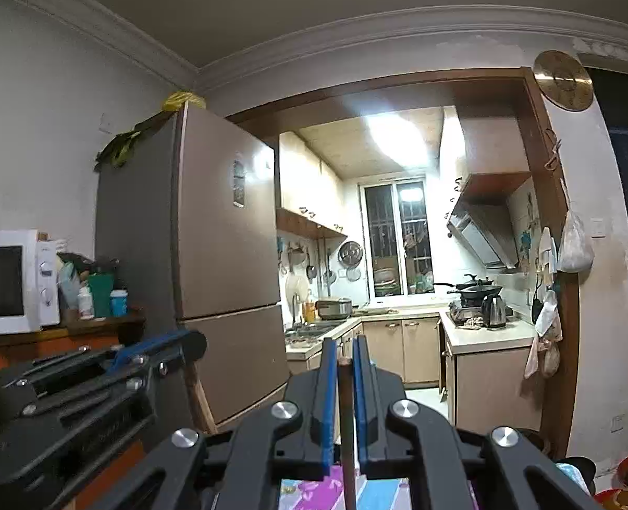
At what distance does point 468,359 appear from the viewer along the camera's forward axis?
1427mm

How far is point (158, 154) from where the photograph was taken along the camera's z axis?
3.164 feet

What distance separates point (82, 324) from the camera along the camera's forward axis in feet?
2.365

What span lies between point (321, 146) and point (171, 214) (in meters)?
2.041

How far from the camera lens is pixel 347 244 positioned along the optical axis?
3.580 meters

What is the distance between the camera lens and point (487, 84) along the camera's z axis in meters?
1.252

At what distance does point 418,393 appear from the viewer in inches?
107.70

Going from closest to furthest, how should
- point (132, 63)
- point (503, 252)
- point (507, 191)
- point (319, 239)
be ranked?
point (132, 63) < point (507, 191) < point (503, 252) < point (319, 239)

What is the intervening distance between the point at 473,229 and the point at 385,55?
1474 mm

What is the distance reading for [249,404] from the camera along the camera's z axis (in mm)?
1046

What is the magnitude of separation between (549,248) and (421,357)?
1.966 meters

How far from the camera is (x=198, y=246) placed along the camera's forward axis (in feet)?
3.099

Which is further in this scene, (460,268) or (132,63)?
(460,268)

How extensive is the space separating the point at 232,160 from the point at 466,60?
3.958 feet

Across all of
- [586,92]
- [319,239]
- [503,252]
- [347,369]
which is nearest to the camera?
[347,369]

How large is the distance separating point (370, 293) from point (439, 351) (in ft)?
3.533

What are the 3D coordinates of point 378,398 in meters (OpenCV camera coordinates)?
(0.018, 0.041, 0.084)

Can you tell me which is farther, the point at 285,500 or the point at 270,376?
the point at 270,376

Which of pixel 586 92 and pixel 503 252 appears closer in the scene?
pixel 586 92

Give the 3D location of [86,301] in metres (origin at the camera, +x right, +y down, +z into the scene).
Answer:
(-0.671, 0.125, 0.756)

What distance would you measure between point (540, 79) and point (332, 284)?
9.582ft

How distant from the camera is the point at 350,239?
357.4 cm

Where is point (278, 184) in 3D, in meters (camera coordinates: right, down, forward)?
(-0.230, -0.449, 2.007)
